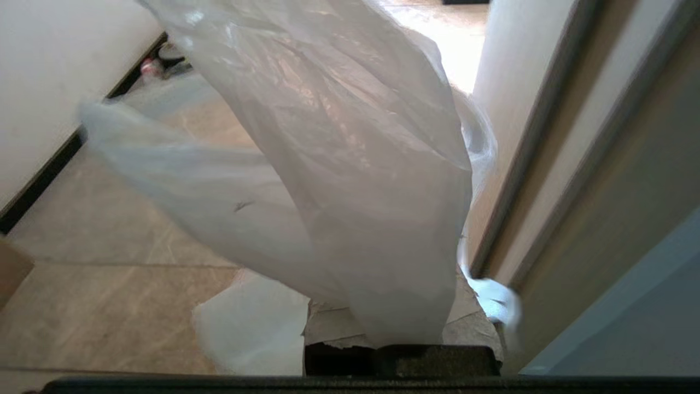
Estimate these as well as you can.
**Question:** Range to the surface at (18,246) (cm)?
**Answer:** 93 cm

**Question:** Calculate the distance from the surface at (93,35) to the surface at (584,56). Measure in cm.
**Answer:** 158 cm

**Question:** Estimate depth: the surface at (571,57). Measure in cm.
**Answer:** 24 cm

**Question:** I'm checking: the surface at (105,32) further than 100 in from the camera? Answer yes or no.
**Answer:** no

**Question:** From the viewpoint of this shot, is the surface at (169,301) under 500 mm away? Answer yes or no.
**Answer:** no

